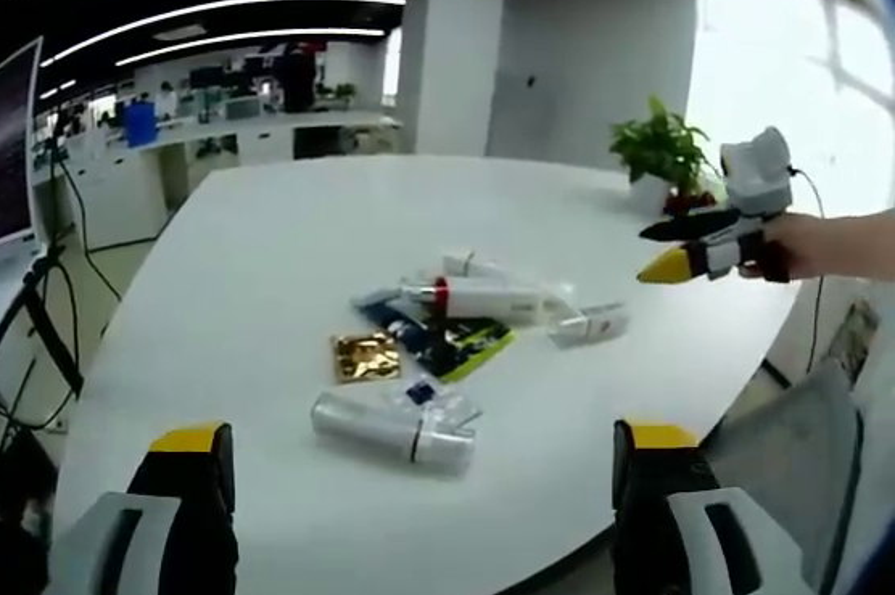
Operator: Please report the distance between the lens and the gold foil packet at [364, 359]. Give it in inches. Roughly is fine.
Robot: It's 13 in away.
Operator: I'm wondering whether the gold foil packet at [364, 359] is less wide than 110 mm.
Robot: Yes
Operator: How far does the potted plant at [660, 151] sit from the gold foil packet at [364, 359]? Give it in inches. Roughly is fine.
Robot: Somewhere around 40 in.
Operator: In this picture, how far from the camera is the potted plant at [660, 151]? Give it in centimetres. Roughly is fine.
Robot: It's 76 cm away.
